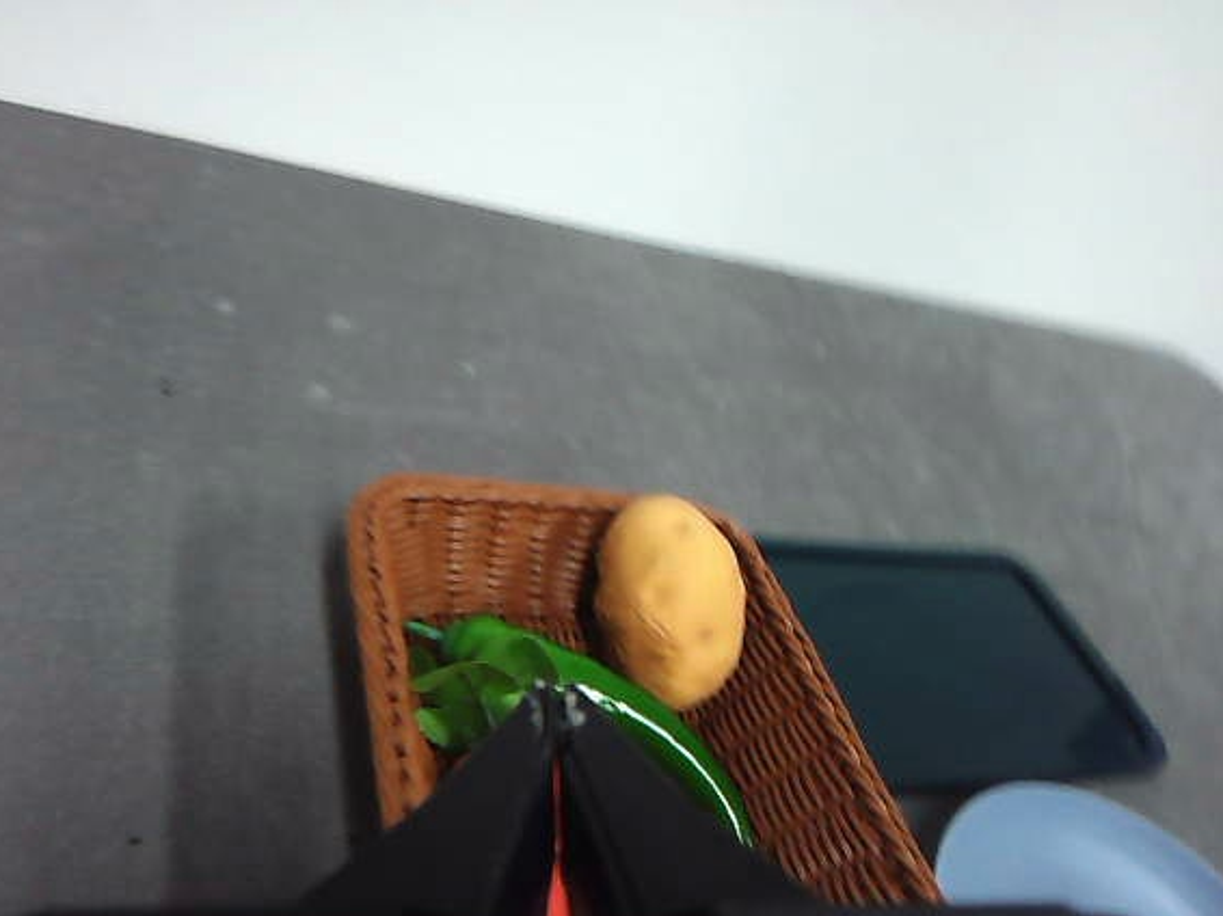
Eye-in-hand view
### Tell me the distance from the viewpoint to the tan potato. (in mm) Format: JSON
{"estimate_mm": 405}

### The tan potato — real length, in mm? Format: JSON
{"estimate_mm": 91}

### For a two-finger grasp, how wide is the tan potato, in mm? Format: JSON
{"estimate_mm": 64}

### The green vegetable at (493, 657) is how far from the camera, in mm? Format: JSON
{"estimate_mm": 367}

